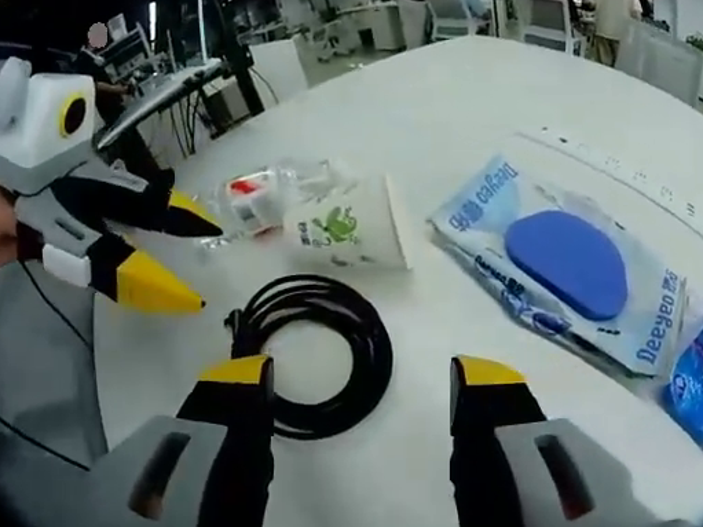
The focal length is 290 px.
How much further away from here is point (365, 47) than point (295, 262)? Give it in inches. Looks like 135.1 inches.
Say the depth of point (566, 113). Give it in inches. 11.7 inches from the camera.
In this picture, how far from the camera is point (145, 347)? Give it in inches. Point (145, 347) sits about 8.7 inches away.
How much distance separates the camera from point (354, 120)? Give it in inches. Estimated at 15.5 inches.
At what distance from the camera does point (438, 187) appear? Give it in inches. Approximately 10.3 inches.
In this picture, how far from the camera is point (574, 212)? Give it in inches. About 7.3 inches from the camera.
